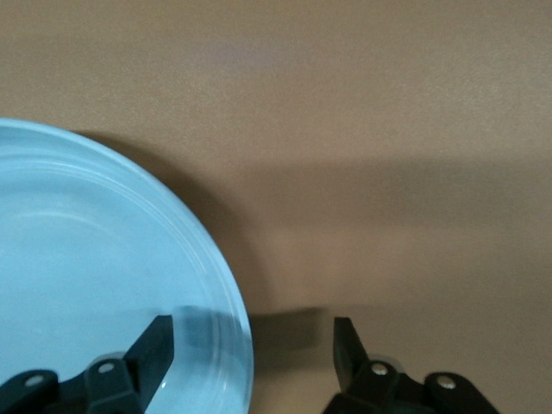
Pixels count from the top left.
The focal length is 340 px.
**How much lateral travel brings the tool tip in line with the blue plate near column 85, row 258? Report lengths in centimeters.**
left 7.9 cm

